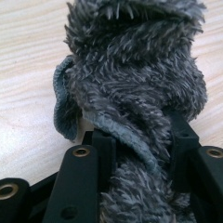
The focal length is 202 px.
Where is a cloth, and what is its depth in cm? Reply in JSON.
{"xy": [132, 84], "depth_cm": 8.5}
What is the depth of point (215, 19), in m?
0.195
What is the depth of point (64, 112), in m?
0.098
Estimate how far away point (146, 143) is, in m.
0.079
